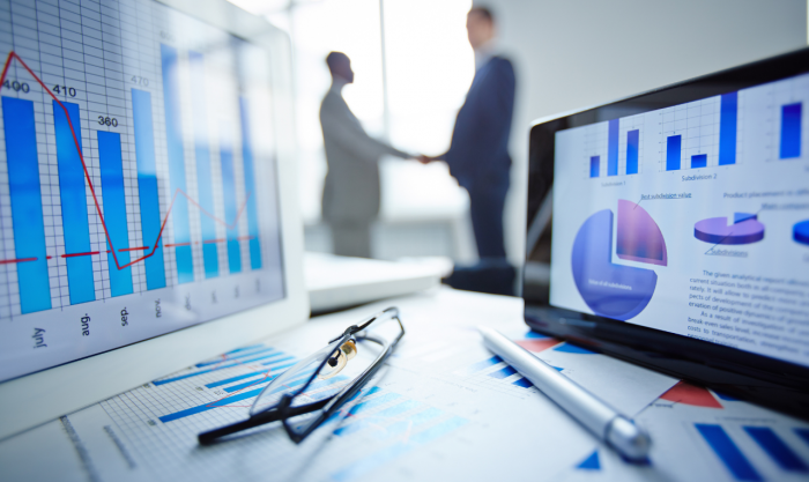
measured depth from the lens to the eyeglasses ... 0.24 meters
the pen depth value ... 0.20 meters
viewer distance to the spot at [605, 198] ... 0.26 meters
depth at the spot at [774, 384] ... 0.19 meters
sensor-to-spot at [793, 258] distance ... 0.19 meters
